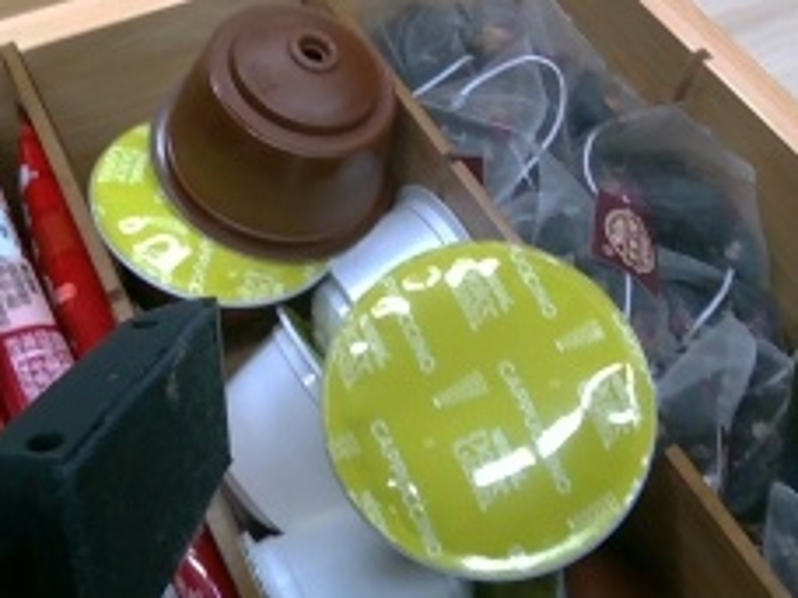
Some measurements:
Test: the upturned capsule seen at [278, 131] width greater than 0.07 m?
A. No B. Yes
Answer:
A
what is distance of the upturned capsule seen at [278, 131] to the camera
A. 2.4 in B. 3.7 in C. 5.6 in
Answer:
C
